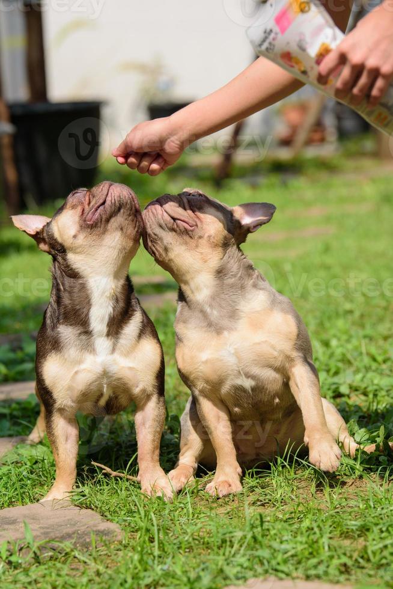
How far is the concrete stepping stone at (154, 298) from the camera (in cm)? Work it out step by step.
Endpoints: (140, 302), (176, 297)
True span ≈ 31.1 cm
Span in the image = sqrt((176 - 140)^2 + (302 - 297)^2) = 36 px
Focal length ≈ 740 px
Distance = focal length * true span / span in the image = 740 * 31.1 / 36 = 639.3 cm
